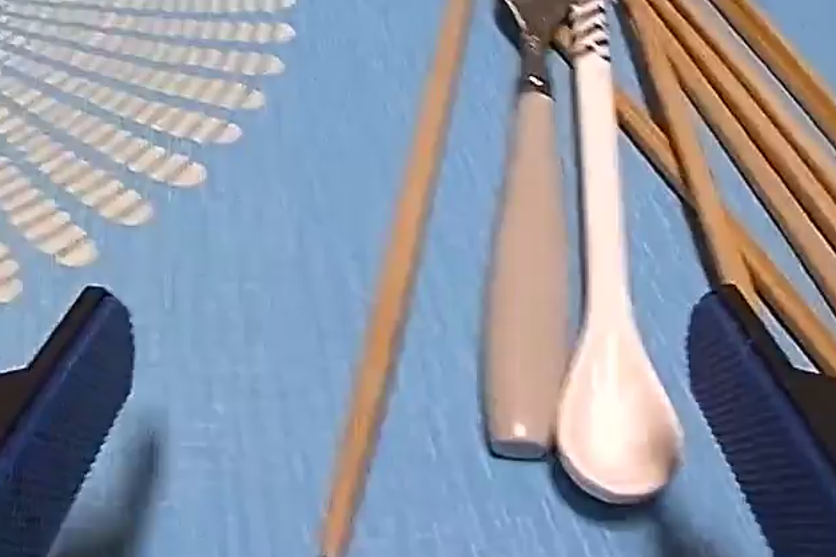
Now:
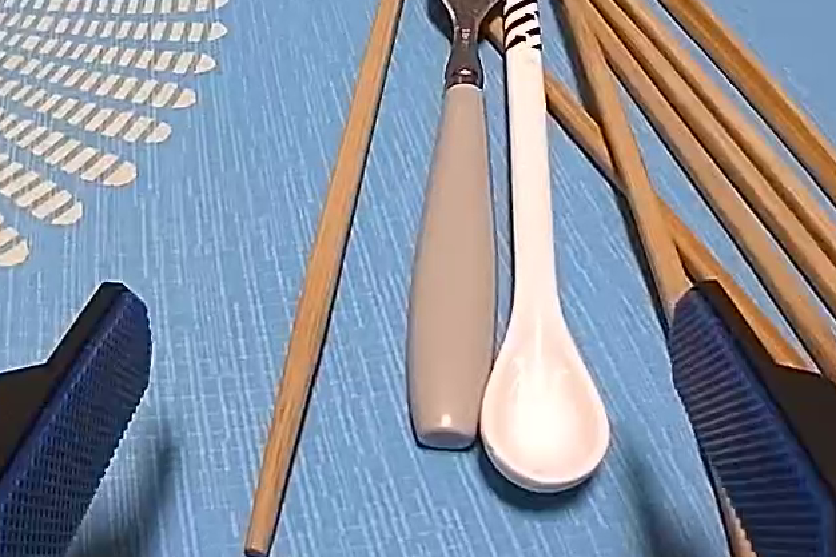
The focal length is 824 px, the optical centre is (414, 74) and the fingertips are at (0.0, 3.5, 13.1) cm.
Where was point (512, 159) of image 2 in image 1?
[582, 170]
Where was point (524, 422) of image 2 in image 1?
[598, 433]
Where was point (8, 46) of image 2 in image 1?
[73, 42]
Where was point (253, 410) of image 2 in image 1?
[326, 418]
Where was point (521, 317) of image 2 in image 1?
[594, 328]
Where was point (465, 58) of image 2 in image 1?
[534, 66]
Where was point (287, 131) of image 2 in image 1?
[357, 136]
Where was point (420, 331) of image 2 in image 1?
[494, 341]
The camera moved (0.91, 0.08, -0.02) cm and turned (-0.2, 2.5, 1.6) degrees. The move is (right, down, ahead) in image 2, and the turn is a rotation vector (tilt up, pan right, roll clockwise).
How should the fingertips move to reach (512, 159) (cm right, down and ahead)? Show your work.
Match in image 1: (582, 170)
Lens distortion: too large to triangulate
Depth: about 19.3 cm
Right of the camera = (x - centre x) * depth / focal length = (512 - 414) * 19.3 / 824 = 2.3 cm
Down from the camera = (y - centre y) * depth / focal length = (159 - 74) * 19.3 / 824 = 2.0 cm
Offset = (right, down, depth) - fingertips = (2.3, 2.0, 19.3) - (0.0, 3.5, 13.1) = (2.3, -1.5, 6.2) cm
Between the fingers? no
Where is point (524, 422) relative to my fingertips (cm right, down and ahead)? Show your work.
Match in image 1: (598, 433)
Lens distortion: too large to triangulate
Depth: about 13.3 cm
Right of the camera: about 1.9 cm
Down from the camera: about 6.0 cm
Offset = (right, down, depth) - fingertips = (1.9, 6.0, 13.3) - (0.0, 3.5, 13.1) = (1.9, 2.5, 0.2) cm
Between the fingers? no
